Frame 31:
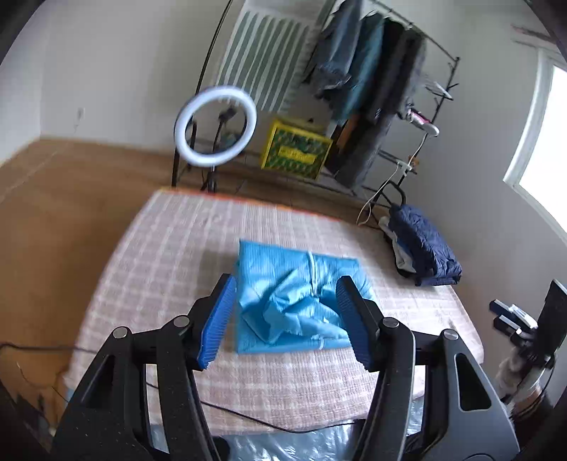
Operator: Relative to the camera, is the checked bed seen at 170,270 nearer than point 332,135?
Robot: Yes
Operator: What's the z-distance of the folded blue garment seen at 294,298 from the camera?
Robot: 39.6 cm
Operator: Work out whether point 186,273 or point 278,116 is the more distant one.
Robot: Point 278,116
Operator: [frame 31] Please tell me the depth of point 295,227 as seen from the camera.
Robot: 68.9 cm
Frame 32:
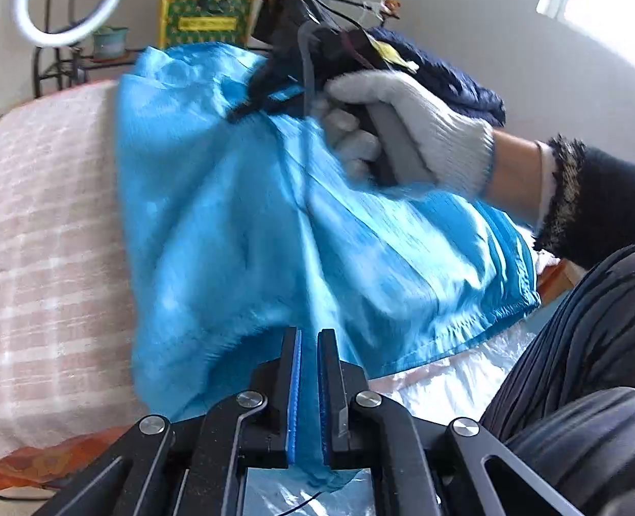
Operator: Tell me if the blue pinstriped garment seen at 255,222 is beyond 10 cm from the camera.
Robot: Yes
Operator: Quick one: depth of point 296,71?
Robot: 22.7 cm
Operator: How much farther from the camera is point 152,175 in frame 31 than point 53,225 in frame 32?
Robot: 94.9 cm
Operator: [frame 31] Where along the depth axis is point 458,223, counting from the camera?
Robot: 118.4 cm
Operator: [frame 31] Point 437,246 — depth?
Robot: 65.8 cm
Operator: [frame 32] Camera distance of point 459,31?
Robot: 118.1 cm
